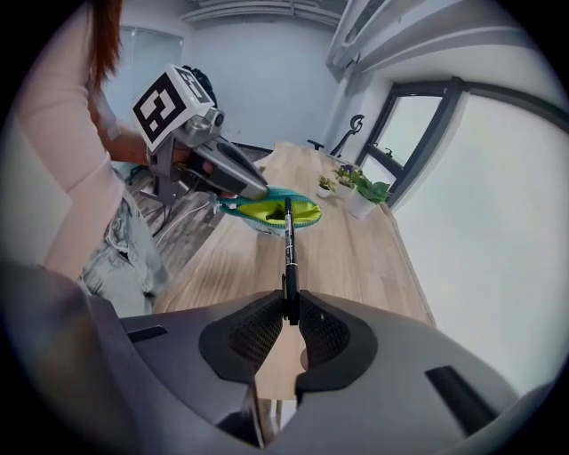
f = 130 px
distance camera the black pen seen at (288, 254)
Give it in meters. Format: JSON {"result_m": 0.13}
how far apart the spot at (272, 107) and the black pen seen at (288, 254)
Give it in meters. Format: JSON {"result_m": 3.01}
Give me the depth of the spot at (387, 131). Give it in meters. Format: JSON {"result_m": 1.18}
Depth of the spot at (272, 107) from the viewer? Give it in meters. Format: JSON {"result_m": 2.04}
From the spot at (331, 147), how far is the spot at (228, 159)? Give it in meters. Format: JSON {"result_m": 2.55}
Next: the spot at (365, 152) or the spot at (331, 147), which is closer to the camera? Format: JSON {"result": "spot at (365, 152)"}
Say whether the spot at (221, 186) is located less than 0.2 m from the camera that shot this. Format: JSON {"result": true}
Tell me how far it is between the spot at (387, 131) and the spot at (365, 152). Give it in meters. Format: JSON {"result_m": 0.40}
